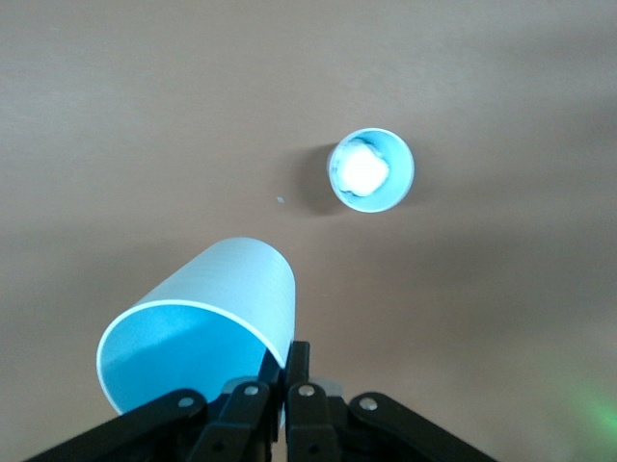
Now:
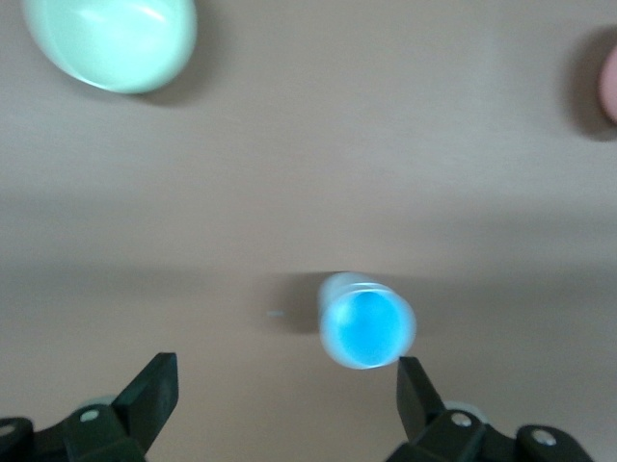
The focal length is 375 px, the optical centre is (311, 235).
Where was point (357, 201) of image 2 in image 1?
[350, 55]
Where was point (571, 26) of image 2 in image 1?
out of view
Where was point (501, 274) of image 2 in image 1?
[524, 119]
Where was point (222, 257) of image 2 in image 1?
[212, 143]
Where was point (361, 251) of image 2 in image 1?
[363, 114]
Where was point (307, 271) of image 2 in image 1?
[308, 146]
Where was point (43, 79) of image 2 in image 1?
out of view
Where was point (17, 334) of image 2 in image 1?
[16, 261]
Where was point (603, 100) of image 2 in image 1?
out of view
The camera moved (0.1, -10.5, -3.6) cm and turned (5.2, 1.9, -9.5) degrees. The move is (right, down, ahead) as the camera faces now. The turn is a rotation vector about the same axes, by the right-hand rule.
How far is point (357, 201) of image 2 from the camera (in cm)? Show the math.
Match in image 1: (350, 55)
Lens distortion: small
With the camera's turn undone = (350, 55) rotated by (-5.2, -1.9, 9.5) degrees = (362, 103)
Shift in y = 103 - 201 = -98 px
Pixels from centre = 103 - 235 = -132 px
Depth = (focal length * move down - pixels from centre * move ahead) / shift = (375 * (-10.5) - (-132) * (-3.6)) / (-98) = (-3937.5 - 475.2) / (-98) = -4412.7 / (-98) = 45.0 cm
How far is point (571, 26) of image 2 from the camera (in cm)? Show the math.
Match in image 1: out of view, so can't triangulate
Depth by eye ≈ 43.8 cm
